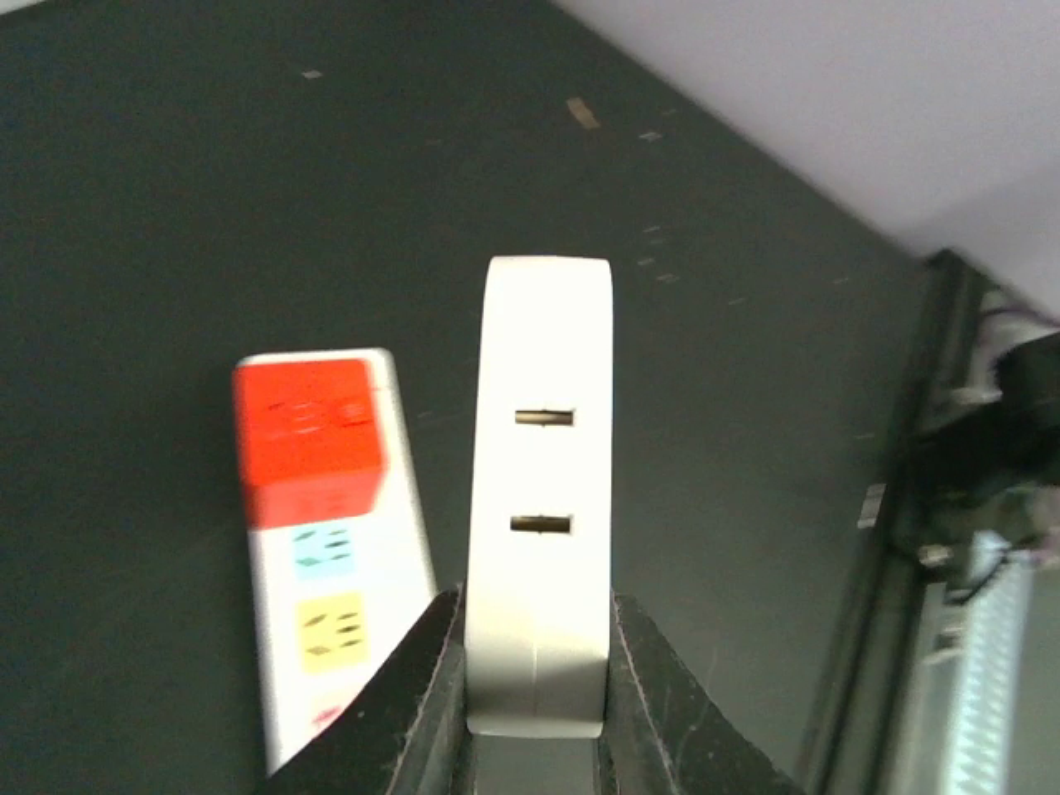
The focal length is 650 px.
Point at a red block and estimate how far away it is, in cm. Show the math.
Position in the image: (307, 421)
Edge pixels: (297, 361), (320, 520)
Apparent span = √((320 - 297)² + (520 - 361)²) = 161 px
Real span ≈ 7.8 cm
Depth = focal length · real span / apparent span = 650 · 7.8 / 161 = 31.5 cm
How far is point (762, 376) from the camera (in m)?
0.518
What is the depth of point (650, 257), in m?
0.543
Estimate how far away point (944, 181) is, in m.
0.648
